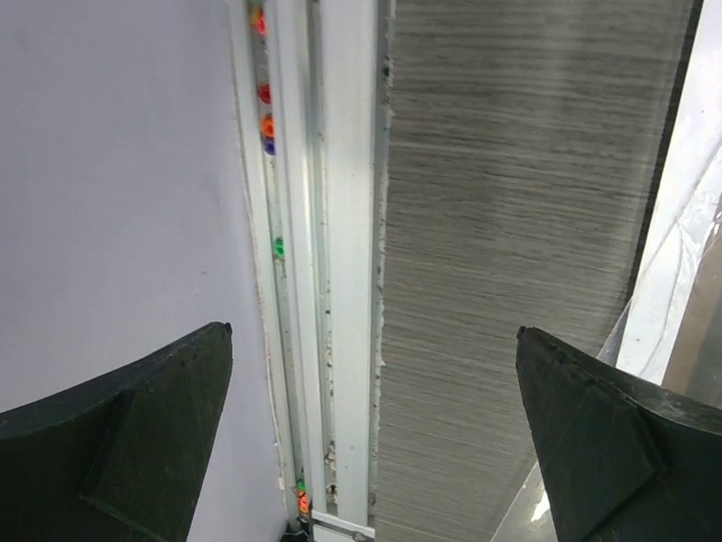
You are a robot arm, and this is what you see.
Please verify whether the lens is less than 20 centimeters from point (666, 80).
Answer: yes
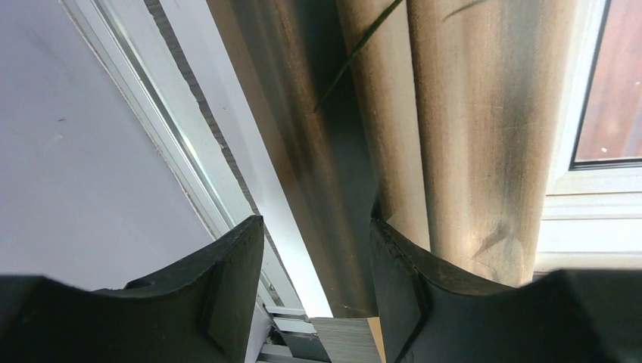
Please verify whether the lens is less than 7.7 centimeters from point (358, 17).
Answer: no
